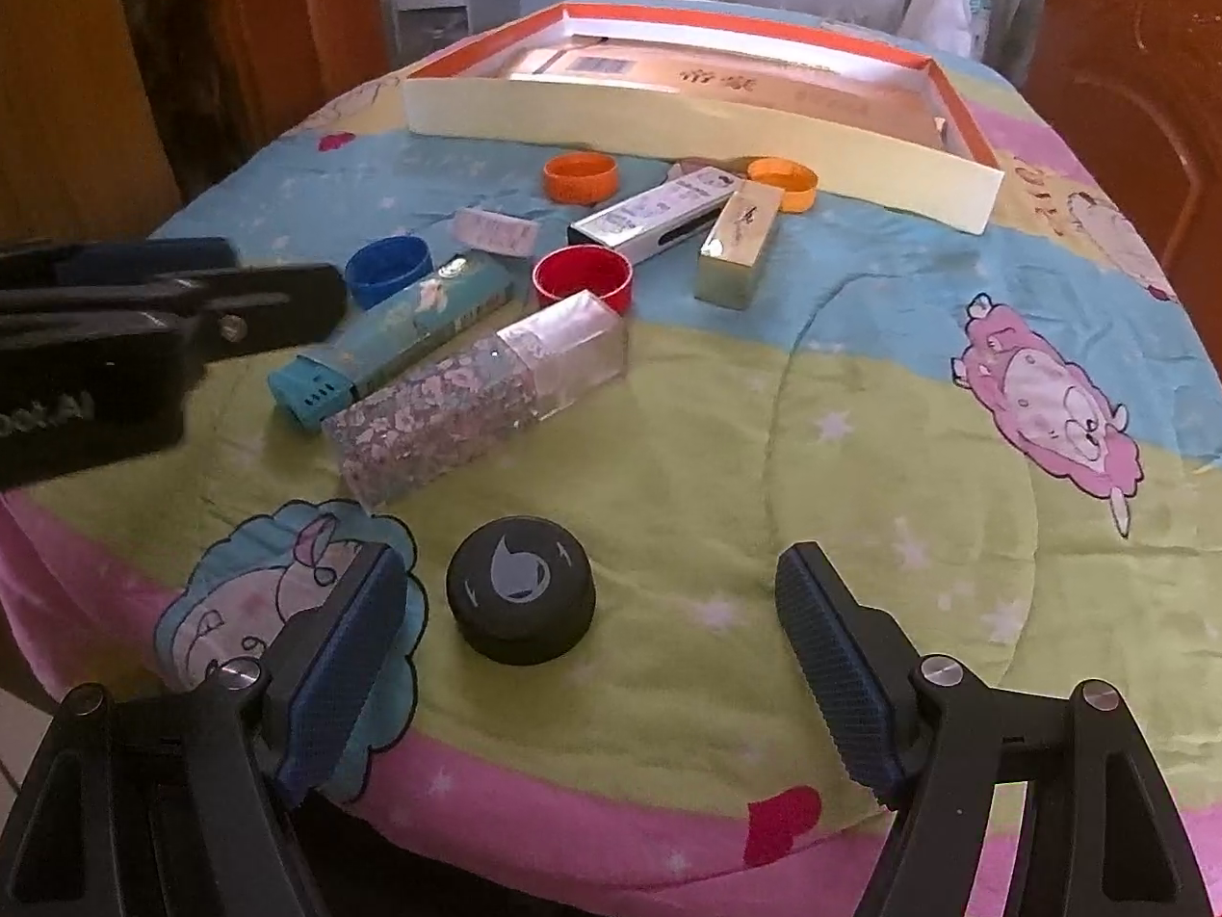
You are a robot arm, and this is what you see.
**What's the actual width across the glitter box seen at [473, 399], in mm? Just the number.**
25

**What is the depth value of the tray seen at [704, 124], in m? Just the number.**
0.240

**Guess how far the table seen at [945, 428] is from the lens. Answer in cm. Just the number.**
14.9

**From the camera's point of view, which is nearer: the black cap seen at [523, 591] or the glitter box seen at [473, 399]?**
black cap

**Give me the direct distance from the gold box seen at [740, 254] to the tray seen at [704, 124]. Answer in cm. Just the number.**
9.7

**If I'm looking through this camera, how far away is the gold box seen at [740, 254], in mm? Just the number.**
177

